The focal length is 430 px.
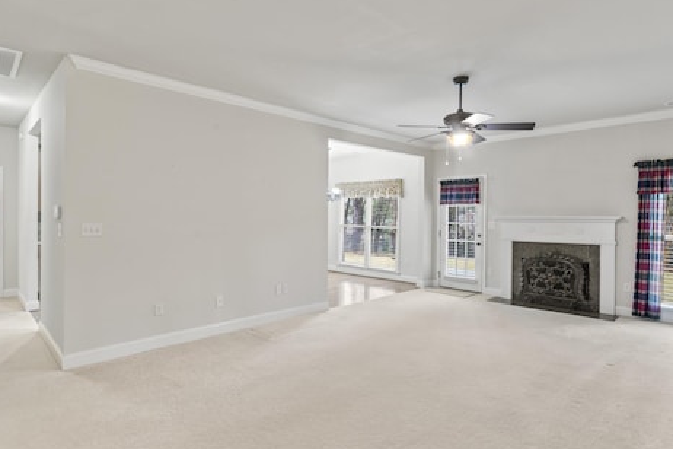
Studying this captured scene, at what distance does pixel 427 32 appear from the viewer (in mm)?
3097

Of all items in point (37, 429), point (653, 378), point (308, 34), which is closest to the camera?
point (37, 429)

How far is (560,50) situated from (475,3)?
1.21 meters

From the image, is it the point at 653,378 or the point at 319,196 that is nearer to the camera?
the point at 653,378

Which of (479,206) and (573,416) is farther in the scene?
(479,206)

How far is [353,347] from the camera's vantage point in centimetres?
427

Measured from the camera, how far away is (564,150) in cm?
637

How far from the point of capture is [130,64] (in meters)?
3.68

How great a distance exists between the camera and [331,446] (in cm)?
247

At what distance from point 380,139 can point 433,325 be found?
303 centimetres

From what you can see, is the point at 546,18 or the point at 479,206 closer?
the point at 546,18

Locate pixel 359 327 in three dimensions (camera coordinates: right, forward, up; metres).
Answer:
(0.25, 5.05, -1.18)

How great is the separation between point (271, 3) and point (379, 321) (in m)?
3.85

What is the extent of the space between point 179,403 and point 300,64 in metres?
2.87

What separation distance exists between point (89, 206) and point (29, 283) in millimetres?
2883

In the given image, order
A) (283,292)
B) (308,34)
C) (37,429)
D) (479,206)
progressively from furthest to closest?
(479,206) > (283,292) > (308,34) > (37,429)

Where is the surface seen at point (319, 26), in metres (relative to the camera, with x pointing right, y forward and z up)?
(-0.13, 2.98, 1.40)

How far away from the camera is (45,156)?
4.13m

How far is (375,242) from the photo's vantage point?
29.8ft

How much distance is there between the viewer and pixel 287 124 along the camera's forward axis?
528 centimetres

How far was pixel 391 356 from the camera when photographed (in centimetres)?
404

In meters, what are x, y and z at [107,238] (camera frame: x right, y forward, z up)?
(-2.07, 3.75, -0.12)

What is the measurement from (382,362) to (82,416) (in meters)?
2.35
